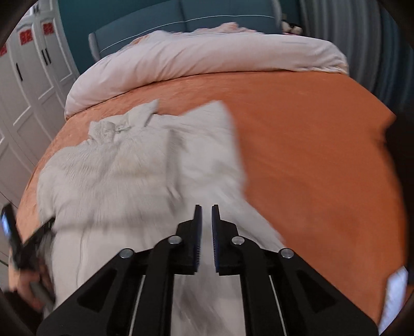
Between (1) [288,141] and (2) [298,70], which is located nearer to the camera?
(1) [288,141]

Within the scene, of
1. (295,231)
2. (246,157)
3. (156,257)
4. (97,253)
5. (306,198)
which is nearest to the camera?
(156,257)

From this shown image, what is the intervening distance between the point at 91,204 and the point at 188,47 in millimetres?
641

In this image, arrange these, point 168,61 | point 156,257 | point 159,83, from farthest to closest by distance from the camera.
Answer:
point 159,83 → point 168,61 → point 156,257

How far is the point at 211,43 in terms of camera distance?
493 millimetres

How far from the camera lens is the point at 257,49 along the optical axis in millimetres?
485

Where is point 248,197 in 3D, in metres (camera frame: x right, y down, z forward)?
(0.058, 0.040, 0.211)

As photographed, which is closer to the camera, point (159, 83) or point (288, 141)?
point (288, 141)

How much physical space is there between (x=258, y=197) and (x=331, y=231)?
120 millimetres

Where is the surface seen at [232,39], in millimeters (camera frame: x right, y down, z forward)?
(105, -521, 484)

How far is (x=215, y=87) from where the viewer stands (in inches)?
18.44

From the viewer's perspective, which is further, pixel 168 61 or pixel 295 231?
pixel 168 61

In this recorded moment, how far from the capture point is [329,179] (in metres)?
0.200

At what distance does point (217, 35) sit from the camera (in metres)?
0.512

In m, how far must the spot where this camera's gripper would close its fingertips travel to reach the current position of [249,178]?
0.121

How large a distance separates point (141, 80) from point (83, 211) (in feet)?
2.135

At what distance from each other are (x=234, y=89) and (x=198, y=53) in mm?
254

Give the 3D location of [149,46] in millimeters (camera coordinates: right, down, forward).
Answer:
(-256, -546, 528)

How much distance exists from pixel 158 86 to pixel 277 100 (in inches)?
18.80

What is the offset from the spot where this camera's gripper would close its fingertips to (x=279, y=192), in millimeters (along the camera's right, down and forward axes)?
(102, -3, 78)

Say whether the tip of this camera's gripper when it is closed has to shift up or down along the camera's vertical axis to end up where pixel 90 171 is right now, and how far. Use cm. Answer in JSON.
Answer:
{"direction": "up", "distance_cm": 3.1}

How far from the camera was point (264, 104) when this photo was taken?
36.2 centimetres

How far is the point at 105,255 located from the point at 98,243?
0.020 metres

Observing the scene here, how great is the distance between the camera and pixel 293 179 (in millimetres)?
215

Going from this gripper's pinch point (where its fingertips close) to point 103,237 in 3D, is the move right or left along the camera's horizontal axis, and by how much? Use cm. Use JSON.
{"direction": "left", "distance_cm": 11.6}

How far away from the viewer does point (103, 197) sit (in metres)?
0.173

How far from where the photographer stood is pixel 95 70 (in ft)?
1.838
